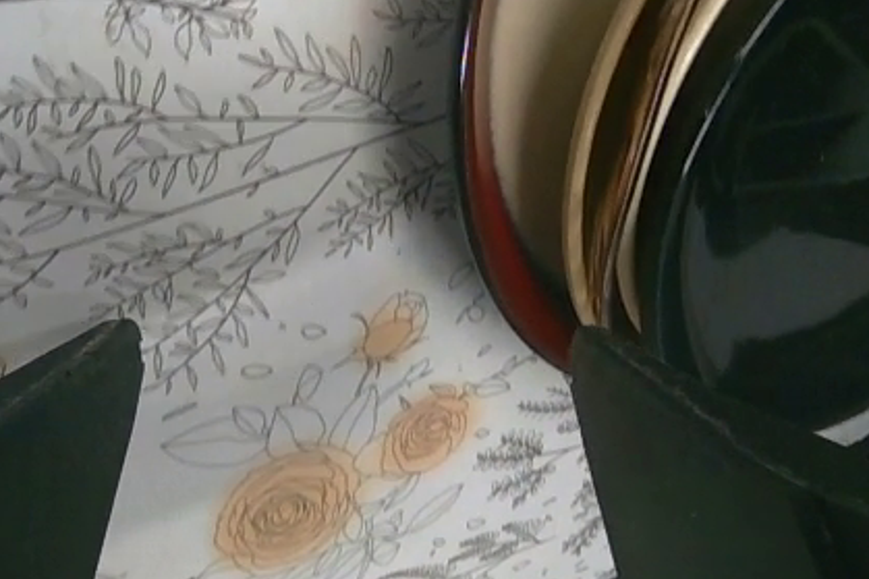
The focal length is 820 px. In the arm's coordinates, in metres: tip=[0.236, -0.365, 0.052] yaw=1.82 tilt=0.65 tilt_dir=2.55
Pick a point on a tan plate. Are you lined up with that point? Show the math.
Tan plate: pixel (652, 15)
Spot straight below the gripper: (281, 271)
Offset right in the picture ≈ 0.060 m
Offset up in the picture ≈ 0.055 m
Picture right, in the arm's axes = (cos(yaw), sin(yaw)) = (cos(1.82), sin(1.82)) = (-0.247, 0.969)
Picture up, in the arm's axes = (-sin(yaw), cos(yaw)) = (-0.969, -0.247)
Move = offset right × picture right + offset up × picture up = 0.060 × (-0.247, 0.969) + 0.055 × (-0.969, -0.247) = (-0.068, 0.045) m
New position = tip + move = (0.236, -0.365) + (-0.068, 0.045) = (0.168, -0.320) m
Distance to move = √((-0.068)² + 0.045²) = 0.082 m
Lined up (within 0.02 m)? 0.082 ≥ 0.02, so no
